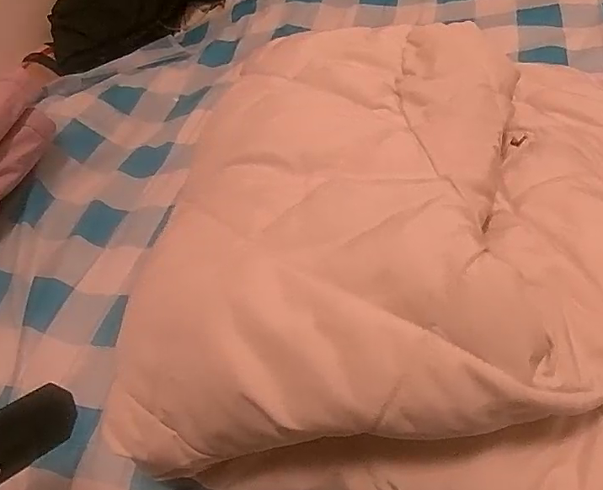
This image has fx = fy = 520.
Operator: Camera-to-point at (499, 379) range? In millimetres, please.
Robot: around 146 millimetres
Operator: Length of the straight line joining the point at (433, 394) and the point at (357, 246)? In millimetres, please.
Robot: around 61 millimetres
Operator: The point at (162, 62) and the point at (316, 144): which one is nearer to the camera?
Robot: the point at (316, 144)
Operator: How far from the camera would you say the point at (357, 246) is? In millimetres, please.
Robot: around 188 millimetres
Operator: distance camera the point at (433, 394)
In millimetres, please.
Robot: around 152 millimetres
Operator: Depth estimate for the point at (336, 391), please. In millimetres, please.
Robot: around 163 millimetres
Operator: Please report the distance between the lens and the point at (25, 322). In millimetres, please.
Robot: around 435 millimetres
